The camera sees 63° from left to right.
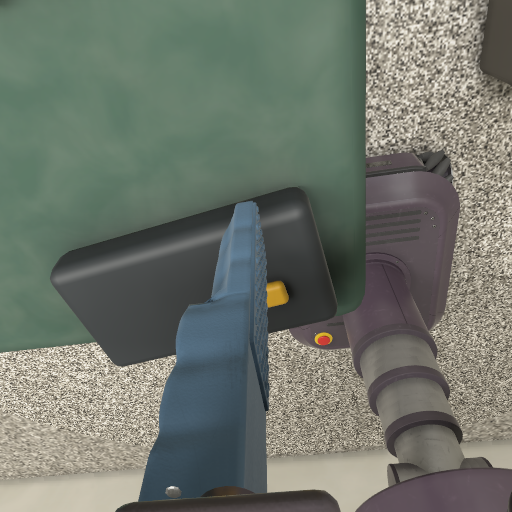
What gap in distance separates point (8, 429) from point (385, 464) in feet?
5.158

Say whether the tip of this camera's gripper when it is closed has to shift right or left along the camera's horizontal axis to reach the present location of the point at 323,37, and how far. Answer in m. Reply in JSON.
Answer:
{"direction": "right", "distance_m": 0.032}

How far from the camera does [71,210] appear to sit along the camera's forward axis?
0.278 metres

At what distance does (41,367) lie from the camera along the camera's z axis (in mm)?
1484

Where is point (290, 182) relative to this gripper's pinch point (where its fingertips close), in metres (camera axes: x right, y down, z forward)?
(0.019, -0.035, 0.062)

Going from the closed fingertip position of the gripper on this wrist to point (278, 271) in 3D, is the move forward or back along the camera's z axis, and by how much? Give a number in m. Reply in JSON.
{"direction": "forward", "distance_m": 0.061}

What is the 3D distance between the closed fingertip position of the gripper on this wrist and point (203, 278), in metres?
0.079

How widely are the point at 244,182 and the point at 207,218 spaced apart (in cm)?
3.4

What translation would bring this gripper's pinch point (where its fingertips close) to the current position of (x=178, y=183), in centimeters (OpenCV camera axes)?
(-5.3, -3.5, 6.3)

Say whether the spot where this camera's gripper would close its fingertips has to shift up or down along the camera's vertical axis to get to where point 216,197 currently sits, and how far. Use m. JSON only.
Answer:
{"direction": "up", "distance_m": 0.027}

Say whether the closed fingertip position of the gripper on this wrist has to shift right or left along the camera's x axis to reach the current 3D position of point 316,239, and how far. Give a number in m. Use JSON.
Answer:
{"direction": "right", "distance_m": 0.034}

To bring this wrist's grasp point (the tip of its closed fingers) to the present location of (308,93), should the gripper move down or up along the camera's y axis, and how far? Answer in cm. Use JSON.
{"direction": "up", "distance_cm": 8.0}

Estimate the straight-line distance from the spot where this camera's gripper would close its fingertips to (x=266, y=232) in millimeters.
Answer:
44

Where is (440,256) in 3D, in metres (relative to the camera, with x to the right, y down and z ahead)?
(0.430, 0.001, 0.962)

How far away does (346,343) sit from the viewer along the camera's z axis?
1125 mm

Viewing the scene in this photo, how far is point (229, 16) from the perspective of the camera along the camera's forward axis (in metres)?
0.213

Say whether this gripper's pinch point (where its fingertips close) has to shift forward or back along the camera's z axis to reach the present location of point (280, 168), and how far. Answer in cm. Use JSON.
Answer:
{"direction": "forward", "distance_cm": 5.7}

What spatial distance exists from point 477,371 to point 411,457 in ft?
3.418

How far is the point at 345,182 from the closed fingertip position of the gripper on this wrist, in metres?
0.092

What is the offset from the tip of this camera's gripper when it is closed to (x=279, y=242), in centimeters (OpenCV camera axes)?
(1.1, 0.4, 4.8)
